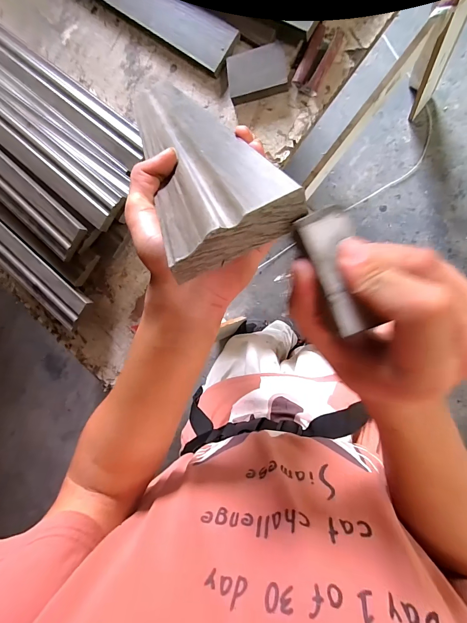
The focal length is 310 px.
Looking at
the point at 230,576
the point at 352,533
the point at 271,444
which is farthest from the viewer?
the point at 271,444

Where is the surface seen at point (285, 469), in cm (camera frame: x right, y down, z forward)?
(4.8, 14.7, 28.5)

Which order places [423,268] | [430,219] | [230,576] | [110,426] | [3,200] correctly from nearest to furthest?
[423,268]
[230,576]
[110,426]
[3,200]
[430,219]

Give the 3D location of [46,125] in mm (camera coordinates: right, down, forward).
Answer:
(-371, -368, 606)

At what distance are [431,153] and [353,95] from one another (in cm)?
43.1

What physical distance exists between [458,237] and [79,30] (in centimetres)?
138.0

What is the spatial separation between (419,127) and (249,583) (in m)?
1.575

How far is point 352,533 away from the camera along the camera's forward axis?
0.218 metres

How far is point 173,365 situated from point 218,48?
23.70 inches

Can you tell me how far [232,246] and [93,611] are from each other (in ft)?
0.736

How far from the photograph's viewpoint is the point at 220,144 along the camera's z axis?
0.563 meters

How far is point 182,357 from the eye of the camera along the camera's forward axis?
229mm

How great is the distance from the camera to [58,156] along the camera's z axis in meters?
0.593

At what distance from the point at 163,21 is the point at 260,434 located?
0.721m

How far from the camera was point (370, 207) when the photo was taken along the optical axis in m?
1.300

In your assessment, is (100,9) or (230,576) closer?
(230,576)

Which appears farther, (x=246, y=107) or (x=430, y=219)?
(x=430, y=219)

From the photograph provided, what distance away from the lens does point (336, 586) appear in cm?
18.3

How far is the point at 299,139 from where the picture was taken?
539 millimetres

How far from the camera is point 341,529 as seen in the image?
22.0 cm

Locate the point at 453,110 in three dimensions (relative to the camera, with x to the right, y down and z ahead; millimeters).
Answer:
(866, -790, 1203)

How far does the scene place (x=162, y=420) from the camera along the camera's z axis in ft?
0.850

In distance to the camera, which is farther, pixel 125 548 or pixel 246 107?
pixel 246 107
